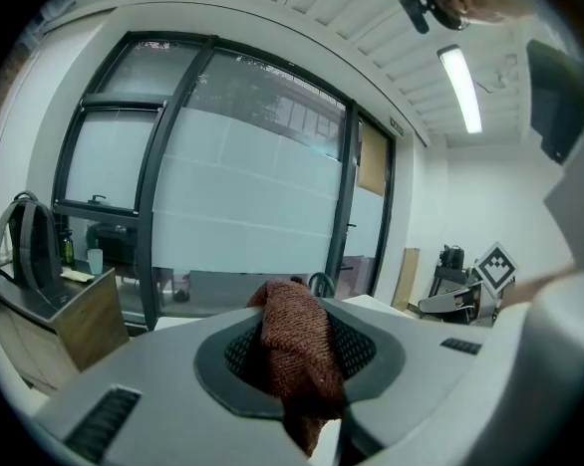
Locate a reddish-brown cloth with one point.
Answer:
(297,354)

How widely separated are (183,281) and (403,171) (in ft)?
9.198

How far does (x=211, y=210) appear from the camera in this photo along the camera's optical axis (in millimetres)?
975

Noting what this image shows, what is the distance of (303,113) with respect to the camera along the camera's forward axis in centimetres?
117.0

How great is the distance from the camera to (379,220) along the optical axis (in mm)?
1850

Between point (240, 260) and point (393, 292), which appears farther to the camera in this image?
point (393, 292)

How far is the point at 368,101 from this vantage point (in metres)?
1.293

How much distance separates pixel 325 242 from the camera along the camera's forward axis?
147.9cm

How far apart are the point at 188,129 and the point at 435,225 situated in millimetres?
3134

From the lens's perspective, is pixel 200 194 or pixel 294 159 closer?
pixel 200 194

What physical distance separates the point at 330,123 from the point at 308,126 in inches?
11.79

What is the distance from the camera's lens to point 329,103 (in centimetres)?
127.6

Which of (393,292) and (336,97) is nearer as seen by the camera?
(336,97)

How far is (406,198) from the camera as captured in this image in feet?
5.665

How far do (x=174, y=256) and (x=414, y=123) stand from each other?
10.075ft

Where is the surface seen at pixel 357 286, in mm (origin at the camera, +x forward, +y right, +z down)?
(1843, 863, 712)

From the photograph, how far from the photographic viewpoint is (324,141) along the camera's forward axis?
131.5cm

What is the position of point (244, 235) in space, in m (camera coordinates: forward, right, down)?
(1.109, -0.358, 0.019)
